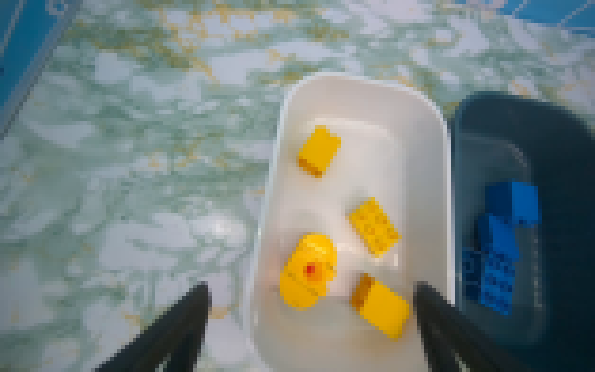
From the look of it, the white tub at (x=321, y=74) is 203 millimeters from the camera.
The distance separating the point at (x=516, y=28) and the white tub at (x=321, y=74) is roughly 375 millimeters.
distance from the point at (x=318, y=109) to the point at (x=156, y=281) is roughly 239 millimeters
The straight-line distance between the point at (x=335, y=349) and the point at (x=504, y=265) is 197 millimeters.
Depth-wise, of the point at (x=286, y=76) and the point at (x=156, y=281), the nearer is the point at (x=156, y=281).
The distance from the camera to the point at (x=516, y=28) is 337 millimeters.
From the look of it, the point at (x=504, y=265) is 224 millimeters from the camera.
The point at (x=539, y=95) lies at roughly 309 millimeters from the camera.
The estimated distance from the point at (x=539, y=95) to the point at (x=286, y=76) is 375 millimeters.
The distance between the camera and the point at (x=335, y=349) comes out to 187 millimeters.
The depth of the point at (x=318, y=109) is 245 millimeters.
